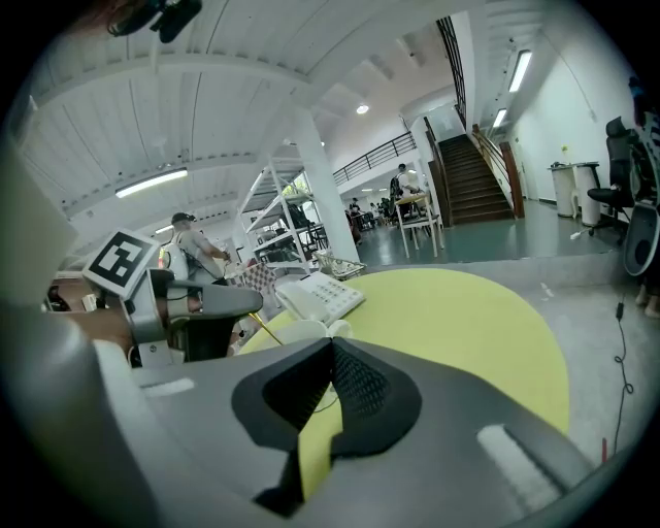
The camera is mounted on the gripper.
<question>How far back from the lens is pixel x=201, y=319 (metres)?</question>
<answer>0.121 metres</answer>
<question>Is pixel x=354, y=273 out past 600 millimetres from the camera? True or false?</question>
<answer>true</answer>
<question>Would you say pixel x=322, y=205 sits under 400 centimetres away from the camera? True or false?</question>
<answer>true</answer>
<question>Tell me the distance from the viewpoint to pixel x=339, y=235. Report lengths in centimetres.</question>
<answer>194.1 centimetres</answer>
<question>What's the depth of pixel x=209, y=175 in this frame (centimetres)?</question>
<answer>259.8 centimetres</answer>
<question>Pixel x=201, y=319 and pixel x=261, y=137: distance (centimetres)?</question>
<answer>320.0 centimetres</answer>
